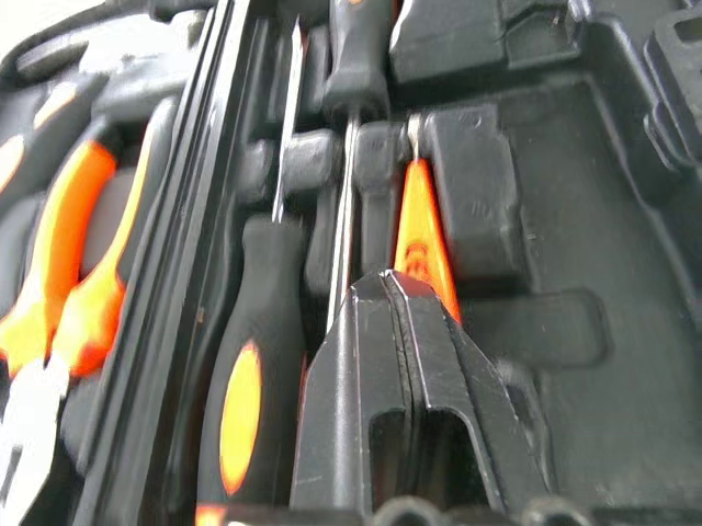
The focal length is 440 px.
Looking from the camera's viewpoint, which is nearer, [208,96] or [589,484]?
[589,484]

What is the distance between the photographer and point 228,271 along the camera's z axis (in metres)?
0.124

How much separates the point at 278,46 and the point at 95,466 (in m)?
0.157

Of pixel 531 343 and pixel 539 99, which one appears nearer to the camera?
pixel 531 343

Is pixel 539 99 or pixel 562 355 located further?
pixel 539 99

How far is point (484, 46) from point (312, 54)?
6.4 centimetres

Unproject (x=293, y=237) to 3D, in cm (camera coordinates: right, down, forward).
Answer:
(-1.6, -0.8, 12.2)

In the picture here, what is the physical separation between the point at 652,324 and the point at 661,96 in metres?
0.054

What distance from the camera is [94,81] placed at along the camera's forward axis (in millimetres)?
190

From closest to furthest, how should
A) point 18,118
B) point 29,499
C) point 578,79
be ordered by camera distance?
point 29,499 < point 578,79 < point 18,118

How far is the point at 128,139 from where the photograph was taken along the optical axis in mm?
177

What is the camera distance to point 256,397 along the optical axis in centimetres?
10.0

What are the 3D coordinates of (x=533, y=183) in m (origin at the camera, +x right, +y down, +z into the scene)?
(0.052, -0.023, 0.123)

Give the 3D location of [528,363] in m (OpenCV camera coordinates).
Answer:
(0.043, 0.024, 0.104)

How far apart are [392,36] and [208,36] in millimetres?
79

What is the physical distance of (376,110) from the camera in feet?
0.450

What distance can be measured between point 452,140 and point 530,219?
3.1cm

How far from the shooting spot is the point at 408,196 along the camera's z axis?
0.116m

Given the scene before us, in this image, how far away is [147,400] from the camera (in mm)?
106

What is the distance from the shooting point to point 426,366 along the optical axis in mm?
63

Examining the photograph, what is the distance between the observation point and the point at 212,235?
129mm

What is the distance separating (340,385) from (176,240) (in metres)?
0.086

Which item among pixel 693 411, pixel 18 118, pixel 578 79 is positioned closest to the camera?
pixel 693 411
